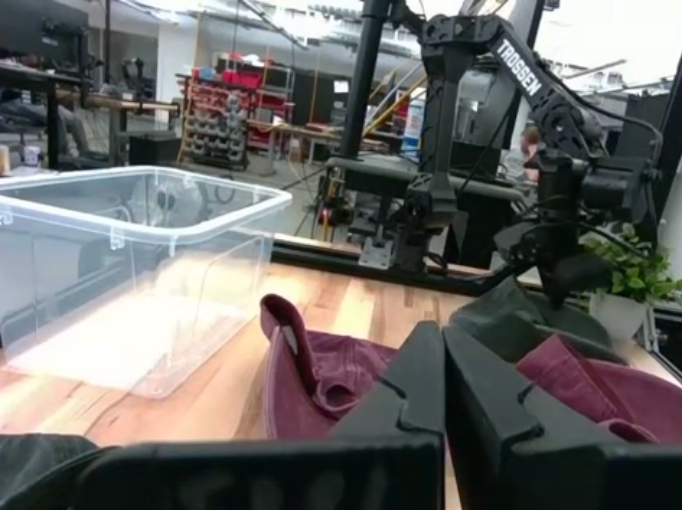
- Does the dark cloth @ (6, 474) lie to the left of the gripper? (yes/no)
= yes
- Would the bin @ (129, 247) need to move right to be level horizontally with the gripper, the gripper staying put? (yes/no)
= yes
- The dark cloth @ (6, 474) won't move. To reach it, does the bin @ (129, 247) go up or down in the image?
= down
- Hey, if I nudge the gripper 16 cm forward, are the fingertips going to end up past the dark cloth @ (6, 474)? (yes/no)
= yes
